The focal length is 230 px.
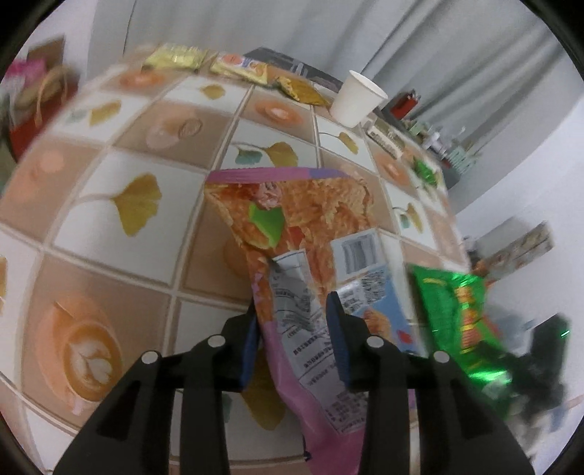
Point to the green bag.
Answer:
[453,311]

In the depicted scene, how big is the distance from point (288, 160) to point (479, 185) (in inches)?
56.44

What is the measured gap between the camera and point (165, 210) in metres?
0.125

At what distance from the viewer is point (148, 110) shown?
0.509ft

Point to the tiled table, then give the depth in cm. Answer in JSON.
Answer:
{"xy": [110, 183], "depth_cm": 11.1}

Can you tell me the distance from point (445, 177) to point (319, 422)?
1290 mm

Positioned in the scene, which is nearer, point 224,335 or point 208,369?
point 208,369

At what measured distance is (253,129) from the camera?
200 millimetres

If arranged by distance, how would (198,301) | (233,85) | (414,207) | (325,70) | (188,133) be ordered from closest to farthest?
(198,301) < (188,133) < (233,85) < (414,207) < (325,70)

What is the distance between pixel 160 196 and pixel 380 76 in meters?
1.047

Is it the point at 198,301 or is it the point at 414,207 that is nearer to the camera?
the point at 198,301

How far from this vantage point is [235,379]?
64mm

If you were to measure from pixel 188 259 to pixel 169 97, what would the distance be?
0.630ft

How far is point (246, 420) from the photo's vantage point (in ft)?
0.302

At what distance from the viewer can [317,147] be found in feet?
0.761

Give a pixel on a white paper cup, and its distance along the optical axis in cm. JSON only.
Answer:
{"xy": [356, 99], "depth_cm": 26.6}

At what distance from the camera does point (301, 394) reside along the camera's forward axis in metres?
0.089

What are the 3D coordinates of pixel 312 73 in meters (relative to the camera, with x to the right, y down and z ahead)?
(0.067, -0.572, 0.580)

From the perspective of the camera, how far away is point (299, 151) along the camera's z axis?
0.697 feet

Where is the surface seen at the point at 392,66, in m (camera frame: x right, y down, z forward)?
(0.446, -0.797, 0.679)
